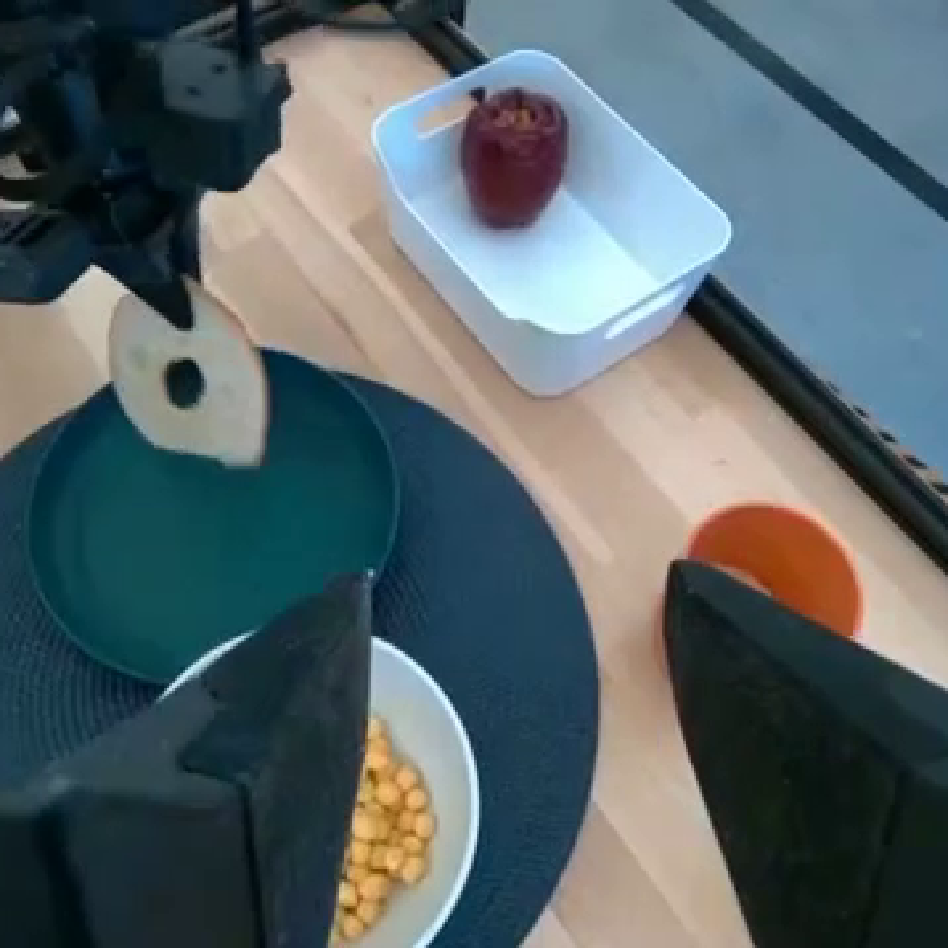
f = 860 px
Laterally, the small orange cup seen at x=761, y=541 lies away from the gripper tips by 15.0 centimeters right.
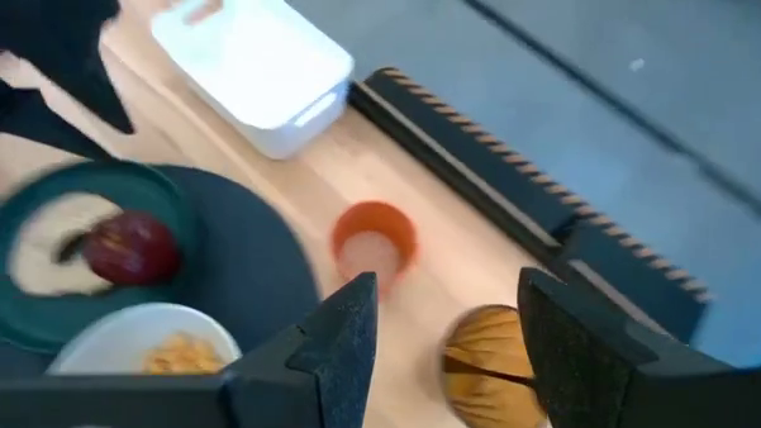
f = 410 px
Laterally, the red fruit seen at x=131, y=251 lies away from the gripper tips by 24.8 centimeters left.
